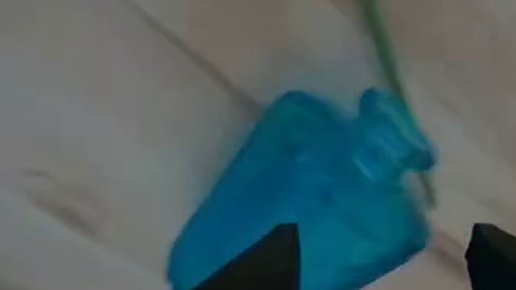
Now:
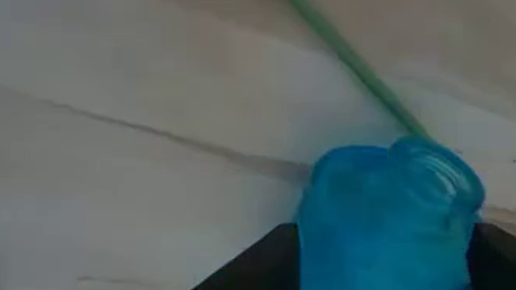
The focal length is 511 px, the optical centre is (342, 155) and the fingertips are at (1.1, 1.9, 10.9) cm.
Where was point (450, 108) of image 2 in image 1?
[440, 116]
